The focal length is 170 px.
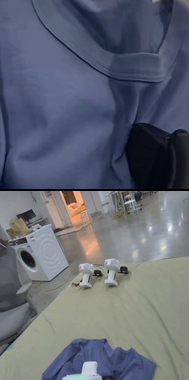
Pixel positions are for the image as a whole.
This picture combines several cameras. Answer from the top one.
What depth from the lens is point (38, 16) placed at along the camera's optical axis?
0.464ft

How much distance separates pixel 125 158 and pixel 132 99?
51 millimetres

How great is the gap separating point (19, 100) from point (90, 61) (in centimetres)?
7.1

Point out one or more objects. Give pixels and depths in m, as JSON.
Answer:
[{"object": "shirt", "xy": [17, 66], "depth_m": 0.125}]

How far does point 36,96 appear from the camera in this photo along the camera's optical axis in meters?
0.12

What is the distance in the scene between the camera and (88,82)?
0.462ft

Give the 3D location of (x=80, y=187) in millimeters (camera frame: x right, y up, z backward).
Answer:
(-7, -72, -117)

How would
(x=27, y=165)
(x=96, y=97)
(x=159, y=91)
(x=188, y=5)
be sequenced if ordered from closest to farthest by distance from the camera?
(x=27, y=165)
(x=96, y=97)
(x=159, y=91)
(x=188, y=5)

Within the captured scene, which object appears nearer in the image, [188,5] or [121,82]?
[121,82]

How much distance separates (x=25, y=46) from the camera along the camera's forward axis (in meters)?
0.13

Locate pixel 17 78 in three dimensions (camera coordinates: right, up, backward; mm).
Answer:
(-62, 11, -124)

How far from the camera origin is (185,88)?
168 mm

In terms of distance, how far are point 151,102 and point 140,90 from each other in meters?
0.02

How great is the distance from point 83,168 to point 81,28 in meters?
0.13

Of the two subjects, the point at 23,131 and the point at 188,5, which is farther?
the point at 188,5

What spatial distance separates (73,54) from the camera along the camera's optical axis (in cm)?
14.7

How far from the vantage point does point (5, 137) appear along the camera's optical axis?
112mm

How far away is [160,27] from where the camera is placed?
18.6 centimetres
